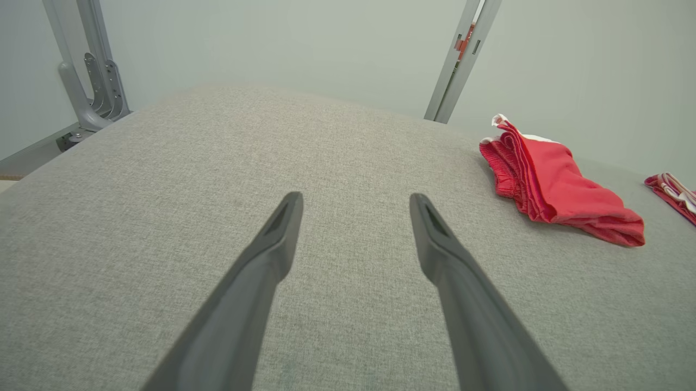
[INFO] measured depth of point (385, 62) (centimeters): 72.4
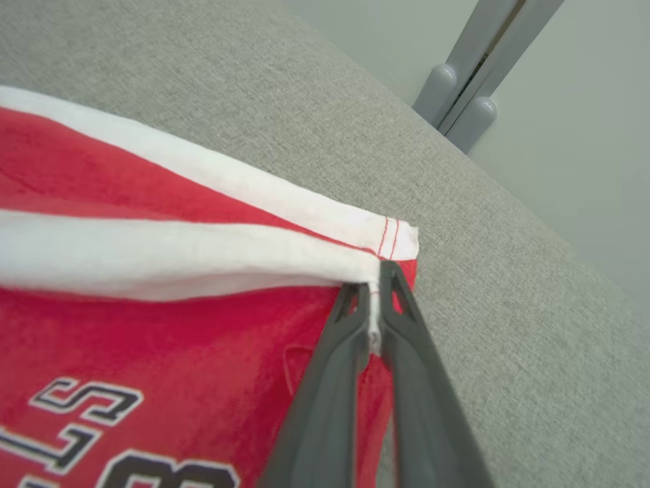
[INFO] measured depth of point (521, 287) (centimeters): 17.3
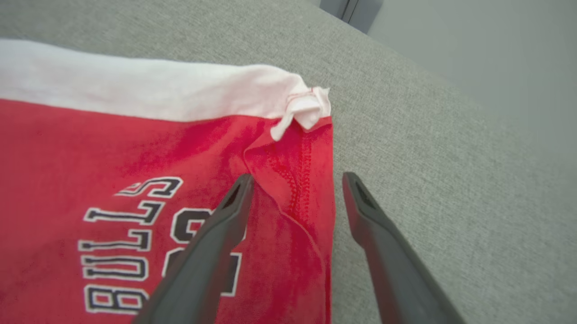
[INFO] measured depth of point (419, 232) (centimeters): 13.3
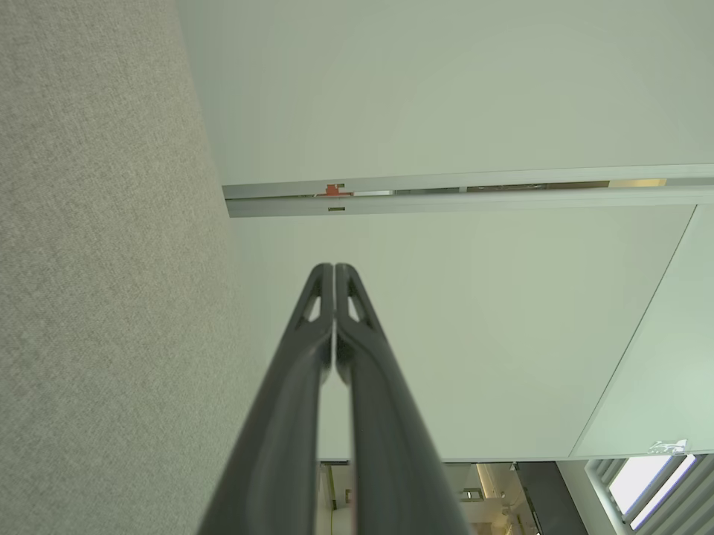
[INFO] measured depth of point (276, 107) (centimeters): 63.1
